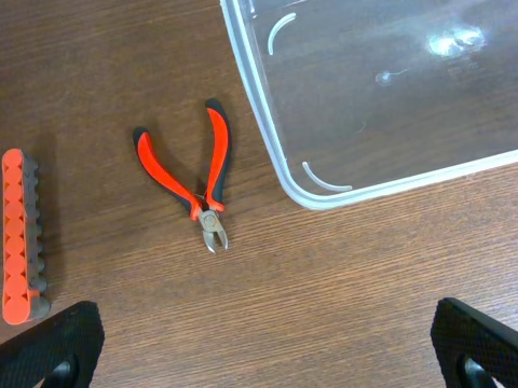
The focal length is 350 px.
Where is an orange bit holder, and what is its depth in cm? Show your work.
Position in the image: (25, 303)
Edge pixels: (25, 155), (25, 321)
Size in the image = 321 - 155 = 166 px
True size ≈ 11.6 cm
Depth = focal length × true size / size in the image = 350 × 11.6 / 166 = 24.5 cm
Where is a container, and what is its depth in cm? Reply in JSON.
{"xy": [413, 93], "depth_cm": 25.7}
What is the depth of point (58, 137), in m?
0.273
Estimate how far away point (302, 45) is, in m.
0.271
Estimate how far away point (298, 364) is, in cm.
22.9
